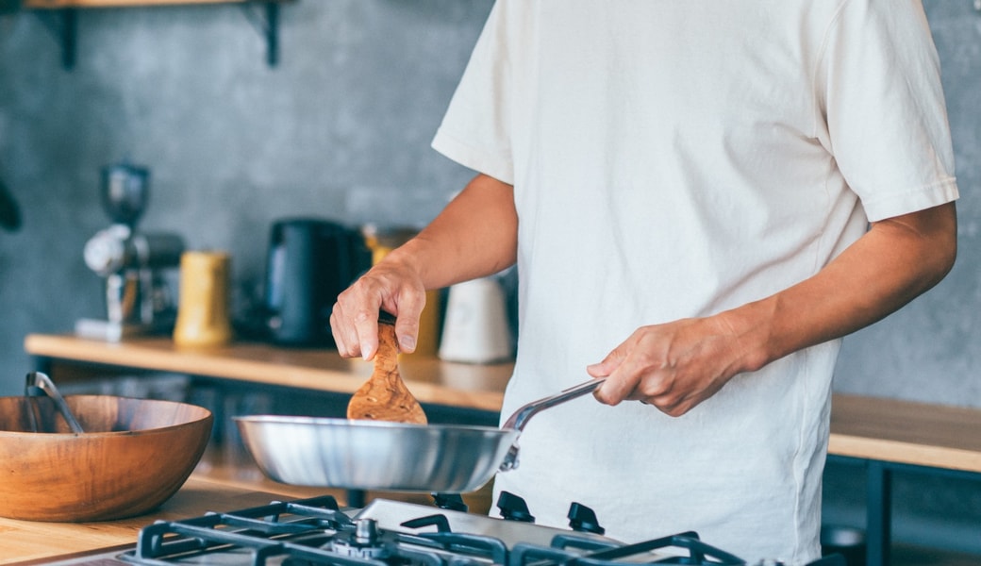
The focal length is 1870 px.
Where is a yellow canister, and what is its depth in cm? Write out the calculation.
Pixel: (203, 300)
Edge pixels: (201, 346), (206, 251)
Apparent size = sqrt((206 - 201)**2 + (346 - 251)**2) = 95 px
Actual size ~ 18.0 cm
Distance = focal length * actual size / apparent size = 1870 * 18.0 / 95 = 354.3 cm
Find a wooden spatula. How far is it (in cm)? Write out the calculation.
Pixel: (386, 385)
Edge pixels: (384, 313), (387, 420)
Apparent size = sqrt((387 - 384)**2 + (420 - 313)**2) = 107 px
Actual size ~ 11.2 cm
Distance = focal length * actual size / apparent size = 1870 * 11.2 / 107 = 195.7 cm
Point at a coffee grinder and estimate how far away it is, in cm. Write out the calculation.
Pixel: (130, 261)
Edge pixels: (126, 163), (132, 334)
Apparent size = sqrt((132 - 126)**2 + (334 - 163)**2) = 171 px
Actual size ~ 33.6 cm
Distance = focal length * actual size / apparent size = 1870 * 33.6 / 171 = 367.4 cm
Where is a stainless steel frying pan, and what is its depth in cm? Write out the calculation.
Pixel: (390, 449)
Edge pixels: (254, 456), (602, 382)
Apparent size = sqrt((602 - 254)**2 + (456 - 382)**2) = 356 px
Actual size ~ 33.9 cm
Distance = focal length * actual size / apparent size = 1870 * 33.9 / 356 = 178.1 cm
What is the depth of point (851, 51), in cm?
207.1
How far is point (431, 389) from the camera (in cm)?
297.9
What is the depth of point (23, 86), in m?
4.224
